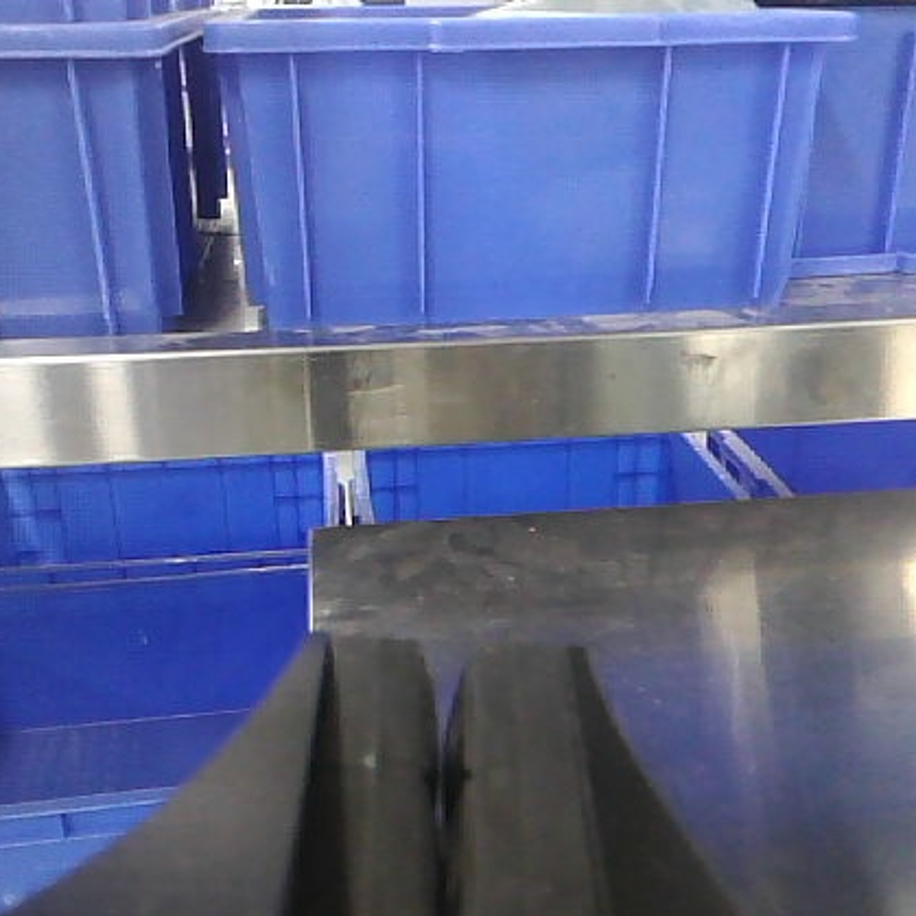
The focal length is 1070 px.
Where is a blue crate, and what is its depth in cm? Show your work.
Location: (444, 165)
Edges: (235, 168), (803, 168)
Apparent size = 803 − 235 = 568 px
Actual size ≈ 32.7 cm
Depth = focal length × actual size ÷ apparent size = 1070 × 32.7 ÷ 568 = 61.6 cm
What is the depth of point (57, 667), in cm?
111.0
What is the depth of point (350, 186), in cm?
61.3
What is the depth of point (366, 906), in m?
0.080
